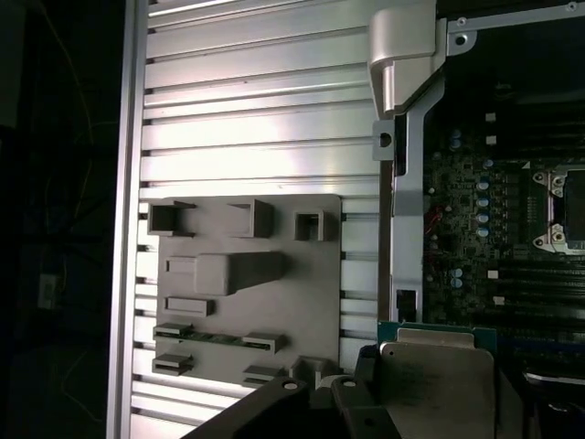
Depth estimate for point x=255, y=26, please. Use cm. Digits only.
38.8
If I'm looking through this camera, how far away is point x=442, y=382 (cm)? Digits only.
14.4
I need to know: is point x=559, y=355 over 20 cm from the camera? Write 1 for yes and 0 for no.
1
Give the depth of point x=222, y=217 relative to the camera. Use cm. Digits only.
38.0
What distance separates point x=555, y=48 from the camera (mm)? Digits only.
202
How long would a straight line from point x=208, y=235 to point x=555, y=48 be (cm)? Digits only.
31.7
